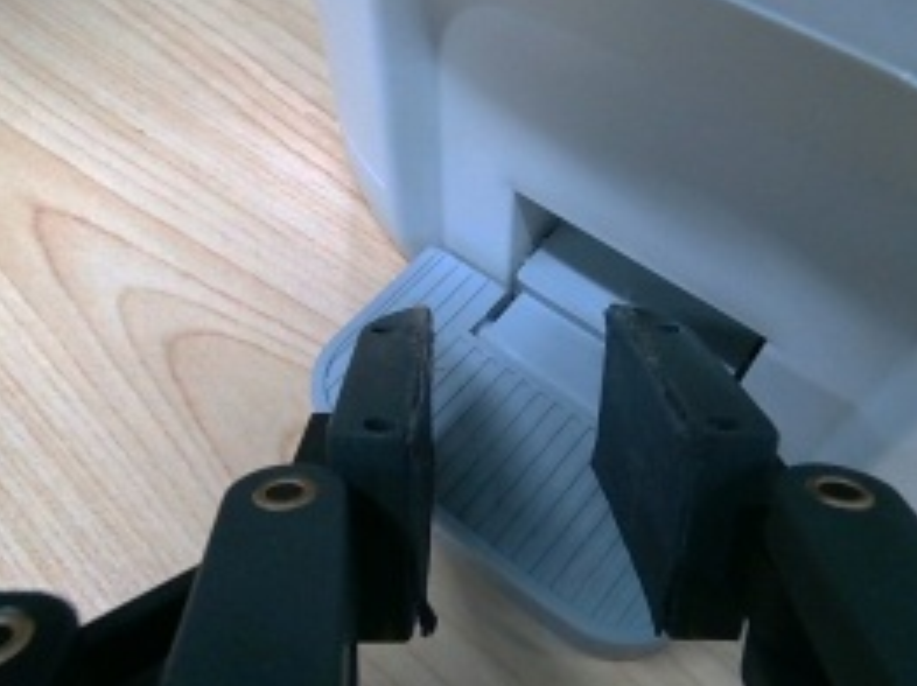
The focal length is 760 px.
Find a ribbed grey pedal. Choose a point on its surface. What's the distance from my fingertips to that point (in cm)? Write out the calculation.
Where the fingertips would meet: at (517, 393), depth ≈ 11.2 cm
Ribbed grey pedal: at (523, 505), depth ≈ 9.4 cm
Ahead = object depth - fingertip depth = 9.4 - 11.2 = -1.8 cm
Right of the fingertips ≈ -0.1 cm
Down from the fingertips ≈ 1.3 cm
Distance = √(ahead² + right² + down²) = √((-1.8)² + (-0.1)² + 1.3²) = 2.2 cm
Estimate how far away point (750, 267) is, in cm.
7.8
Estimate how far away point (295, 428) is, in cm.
12.5
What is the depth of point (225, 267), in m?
0.144
